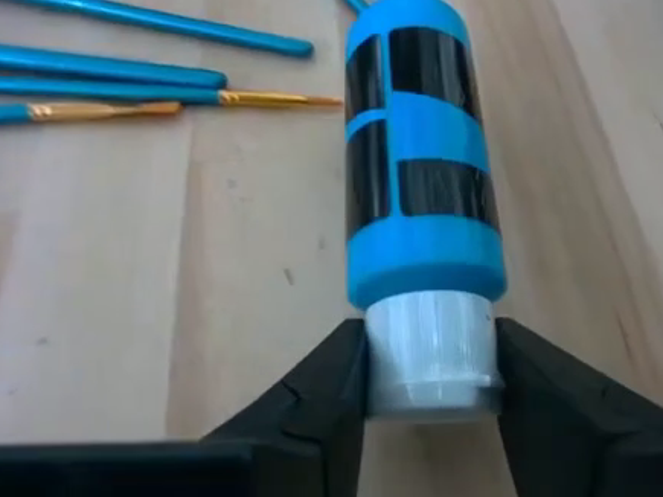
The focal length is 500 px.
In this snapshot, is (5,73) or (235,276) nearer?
(235,276)

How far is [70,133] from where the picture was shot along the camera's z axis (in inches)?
5.94

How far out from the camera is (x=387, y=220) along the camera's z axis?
9.4 cm

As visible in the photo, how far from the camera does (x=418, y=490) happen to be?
0.341 ft

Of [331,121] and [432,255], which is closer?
[432,255]

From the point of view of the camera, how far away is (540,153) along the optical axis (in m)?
0.14

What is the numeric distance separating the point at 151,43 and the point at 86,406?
0.371 feet

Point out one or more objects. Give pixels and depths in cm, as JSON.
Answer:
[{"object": "blue paint tube", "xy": [418, 171], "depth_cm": 9.6}]

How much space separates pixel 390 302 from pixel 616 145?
3.86 inches

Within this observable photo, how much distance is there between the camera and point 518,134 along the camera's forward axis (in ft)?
0.47

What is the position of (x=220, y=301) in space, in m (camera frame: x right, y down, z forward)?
(-0.027, 0.013, 0.126)

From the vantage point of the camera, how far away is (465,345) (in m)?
0.09

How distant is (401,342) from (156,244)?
7.6 centimetres

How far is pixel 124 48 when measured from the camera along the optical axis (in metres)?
0.17

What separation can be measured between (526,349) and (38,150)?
5.56 inches

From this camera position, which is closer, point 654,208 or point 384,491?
point 384,491

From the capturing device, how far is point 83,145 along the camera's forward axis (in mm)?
149

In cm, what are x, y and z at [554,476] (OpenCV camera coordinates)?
(3.3, 3.4, 7.0)
